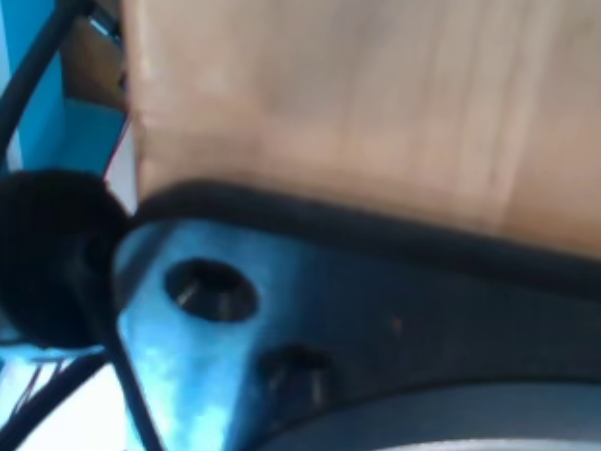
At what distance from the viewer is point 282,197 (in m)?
0.14

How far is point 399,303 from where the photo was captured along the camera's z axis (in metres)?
0.14

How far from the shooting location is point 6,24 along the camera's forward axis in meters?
1.03

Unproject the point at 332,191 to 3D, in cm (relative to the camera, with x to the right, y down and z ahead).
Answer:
(0.4, -0.4, 13.8)

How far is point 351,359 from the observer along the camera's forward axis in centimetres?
15.1

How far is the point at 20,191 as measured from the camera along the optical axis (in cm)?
15.5

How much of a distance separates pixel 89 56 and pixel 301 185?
1.18m

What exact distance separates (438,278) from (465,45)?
0.098ft

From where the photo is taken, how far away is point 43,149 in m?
1.30

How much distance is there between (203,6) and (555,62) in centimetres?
3.7

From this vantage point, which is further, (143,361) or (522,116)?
(143,361)

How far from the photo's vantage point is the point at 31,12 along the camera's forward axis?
3.567ft

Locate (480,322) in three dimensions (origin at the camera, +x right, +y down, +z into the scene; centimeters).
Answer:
(2.2, 1.2, 14.0)

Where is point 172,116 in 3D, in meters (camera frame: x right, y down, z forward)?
(-0.015, -0.012, 0.136)

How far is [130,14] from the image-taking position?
0.417ft

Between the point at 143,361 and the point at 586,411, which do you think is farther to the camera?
the point at 143,361

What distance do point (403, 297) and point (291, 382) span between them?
0.077ft

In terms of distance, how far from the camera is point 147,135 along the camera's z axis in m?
0.14

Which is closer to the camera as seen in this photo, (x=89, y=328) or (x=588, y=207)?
(x=588, y=207)

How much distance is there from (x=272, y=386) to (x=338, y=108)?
46 mm
